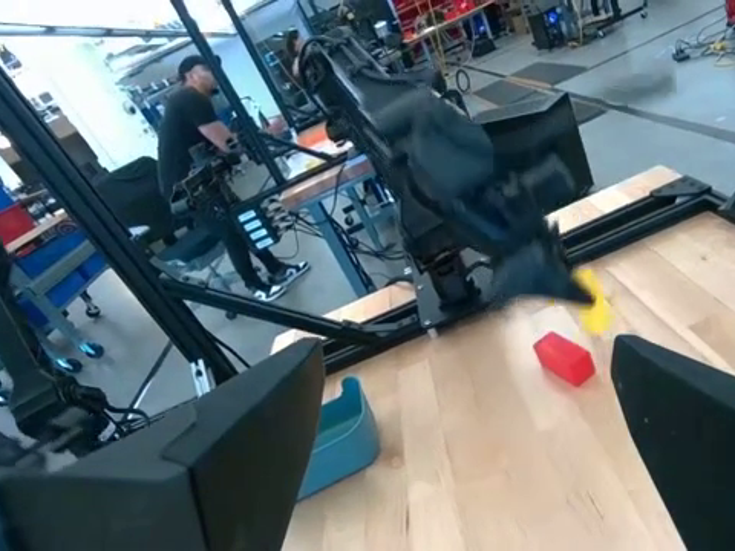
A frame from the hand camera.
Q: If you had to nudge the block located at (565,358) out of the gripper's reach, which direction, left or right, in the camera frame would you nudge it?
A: right
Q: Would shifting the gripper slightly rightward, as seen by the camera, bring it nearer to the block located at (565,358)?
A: yes
